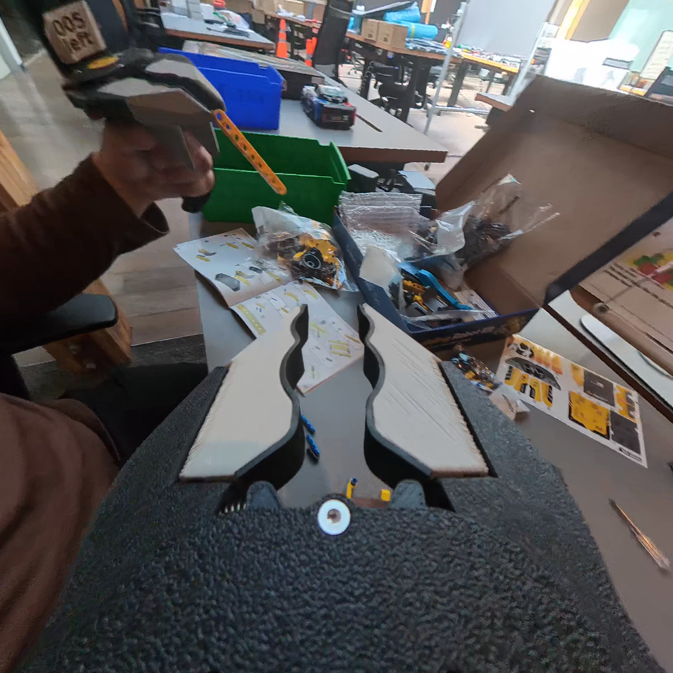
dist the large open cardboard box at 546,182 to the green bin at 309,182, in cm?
Roughly 40.2 centimeters in a straight line.
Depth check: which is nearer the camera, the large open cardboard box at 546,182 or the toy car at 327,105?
The large open cardboard box, by the look of it.
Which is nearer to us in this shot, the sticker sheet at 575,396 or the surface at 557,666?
The surface at 557,666 sits closer.
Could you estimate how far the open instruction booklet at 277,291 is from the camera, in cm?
Close to 44.5 centimeters.
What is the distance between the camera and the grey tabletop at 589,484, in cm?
About 32.2 centimeters from the camera.
